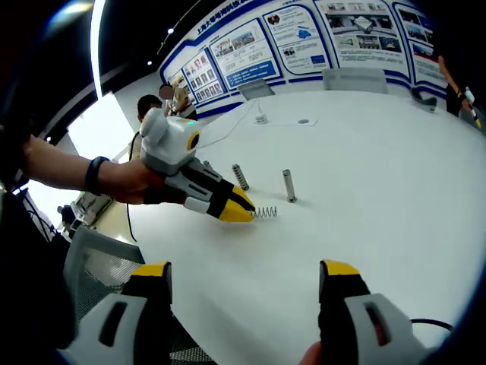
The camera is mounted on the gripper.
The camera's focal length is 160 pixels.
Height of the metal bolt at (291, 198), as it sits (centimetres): 5.6
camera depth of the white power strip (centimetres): 56.3
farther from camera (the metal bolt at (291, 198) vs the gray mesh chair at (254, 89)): gray mesh chair
